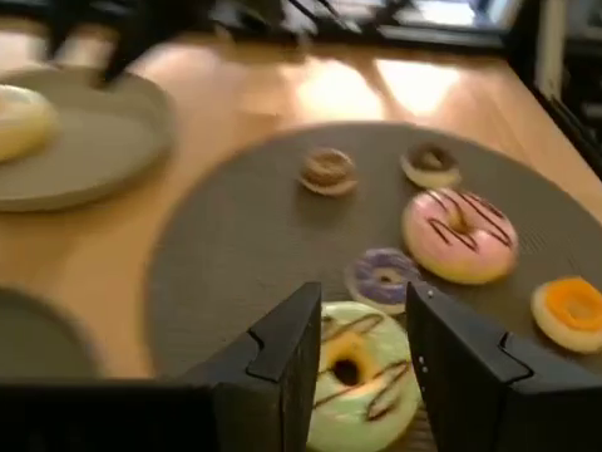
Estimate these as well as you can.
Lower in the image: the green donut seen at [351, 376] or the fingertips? the green donut seen at [351, 376]
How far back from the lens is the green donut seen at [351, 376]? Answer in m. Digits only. 0.212
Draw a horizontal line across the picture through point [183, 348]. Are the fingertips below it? no
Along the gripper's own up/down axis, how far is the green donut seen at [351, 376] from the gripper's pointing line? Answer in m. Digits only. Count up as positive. -0.088
